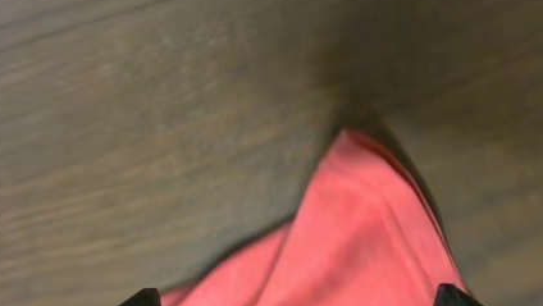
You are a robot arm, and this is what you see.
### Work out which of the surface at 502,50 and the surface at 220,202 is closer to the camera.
Going with the surface at 502,50.

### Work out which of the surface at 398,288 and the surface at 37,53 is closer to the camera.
Going with the surface at 398,288.

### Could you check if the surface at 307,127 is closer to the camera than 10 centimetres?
no

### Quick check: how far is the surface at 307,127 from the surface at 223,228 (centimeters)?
Looks like 6.2 centimetres.

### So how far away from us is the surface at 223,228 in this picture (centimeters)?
19.6 centimetres, roughly.

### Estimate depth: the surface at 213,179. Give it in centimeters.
I'd say 19.7 centimetres.

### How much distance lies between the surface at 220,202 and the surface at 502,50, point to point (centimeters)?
~13.9 centimetres

